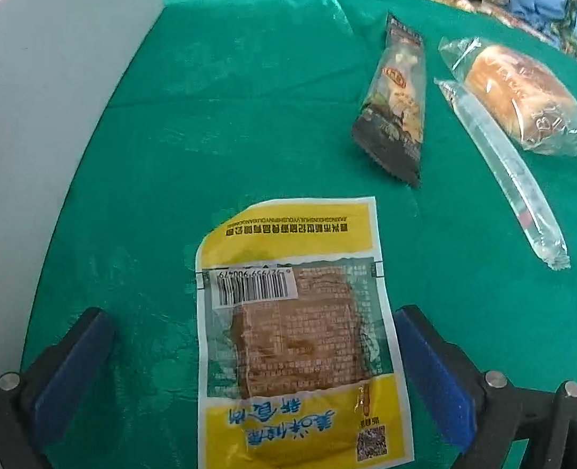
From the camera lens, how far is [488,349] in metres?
0.11

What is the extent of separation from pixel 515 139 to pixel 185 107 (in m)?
0.21

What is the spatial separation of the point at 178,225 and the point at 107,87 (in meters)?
0.12

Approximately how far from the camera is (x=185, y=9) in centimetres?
27.3

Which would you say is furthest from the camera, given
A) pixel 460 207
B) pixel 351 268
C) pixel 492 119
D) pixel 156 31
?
pixel 156 31

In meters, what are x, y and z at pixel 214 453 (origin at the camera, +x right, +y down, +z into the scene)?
(-0.021, 0.070, 0.085)

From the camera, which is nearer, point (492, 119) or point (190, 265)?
point (190, 265)

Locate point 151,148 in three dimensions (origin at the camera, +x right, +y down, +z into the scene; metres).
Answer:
(-0.071, -0.045, 0.156)

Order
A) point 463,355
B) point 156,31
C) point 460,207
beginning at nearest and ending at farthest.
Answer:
point 463,355 < point 460,207 < point 156,31

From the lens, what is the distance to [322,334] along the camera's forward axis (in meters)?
0.10

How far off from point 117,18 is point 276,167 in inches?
6.37

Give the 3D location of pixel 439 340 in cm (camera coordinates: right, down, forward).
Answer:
(4.8, 3.3, 9.2)

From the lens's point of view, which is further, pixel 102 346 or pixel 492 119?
pixel 492 119

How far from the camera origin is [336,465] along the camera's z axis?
0.282 feet

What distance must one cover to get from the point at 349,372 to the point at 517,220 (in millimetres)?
130

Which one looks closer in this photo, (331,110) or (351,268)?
(351,268)

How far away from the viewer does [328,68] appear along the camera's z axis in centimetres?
21.1

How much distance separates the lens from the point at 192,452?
87mm

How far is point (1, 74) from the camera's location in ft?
0.24

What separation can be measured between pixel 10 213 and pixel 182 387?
91 mm

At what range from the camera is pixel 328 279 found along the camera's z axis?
114 millimetres

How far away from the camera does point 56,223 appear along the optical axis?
0.12 meters

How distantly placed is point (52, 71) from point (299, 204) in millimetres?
128
